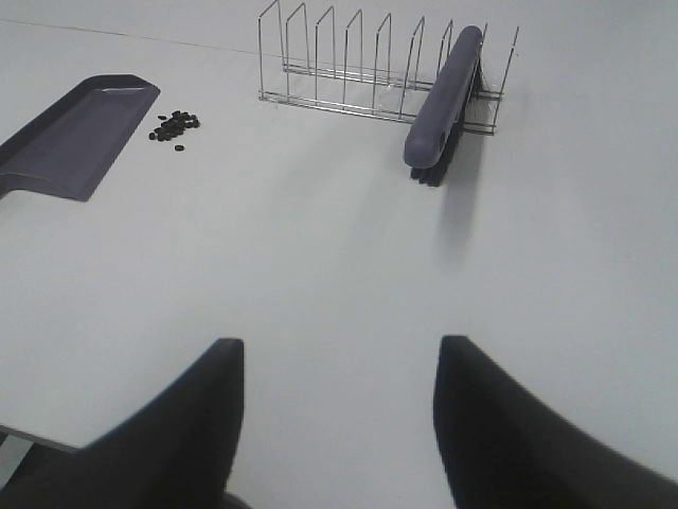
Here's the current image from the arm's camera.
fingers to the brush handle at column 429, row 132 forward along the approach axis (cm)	31.1
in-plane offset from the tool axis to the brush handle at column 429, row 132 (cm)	right by 7.7 and up by 0.1
